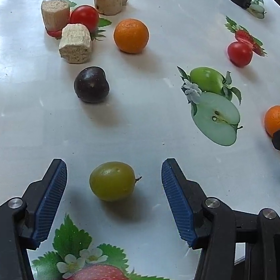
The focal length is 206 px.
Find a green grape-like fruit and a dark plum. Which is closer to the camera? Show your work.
Green grape-like fruit: pixel (112, 180), depth ≈ 11.3 cm
Dark plum: pixel (91, 84), depth ≈ 14.9 cm
Depths: 11.3 < 14.9
Closer to the camera: green grape-like fruit
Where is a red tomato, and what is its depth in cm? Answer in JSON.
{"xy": [84, 17], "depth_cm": 18.7}
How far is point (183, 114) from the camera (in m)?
0.17
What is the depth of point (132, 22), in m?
0.18
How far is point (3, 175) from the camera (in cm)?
12.3
